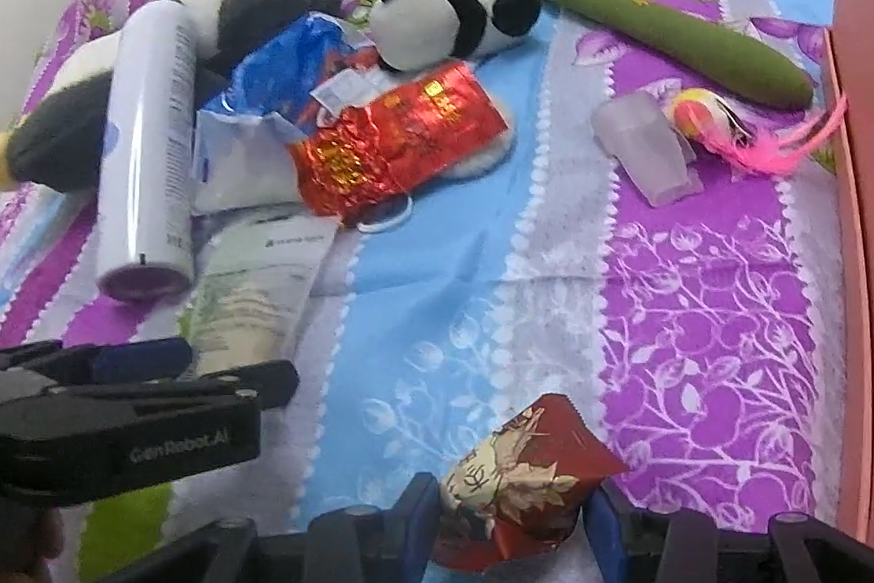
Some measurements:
(1) In a swap of the white bottle seen at <145, 258> and the red packet seen at <512, 499>, is the red packet seen at <512, 499>'s trip across the image toward the right or left?
Solution: Left.
(2) If pixel size alone were used to judge real size, would that method underestimate or overestimate the red packet seen at <512, 499> relative to the white bottle seen at <145, 258>?
Solution: Overestimate.
(3) Suppose a gust pushed the red packet seen at <512, 499> leftward in the camera's view. Would that bring it nearer to the white bottle seen at <145, 258> side to side?
Solution: Yes.
(4) If this scene were split into depth-ordered layers for compositing, would the layer for the red packet seen at <512, 499> sit below the layer for the white bottle seen at <145, 258>?
Solution: No.
(5) Suppose the picture is drawn on a screen starting at its bottom row. Which shows up first, the white bottle seen at <145, 258> or the red packet seen at <512, 499>?
Solution: The red packet.
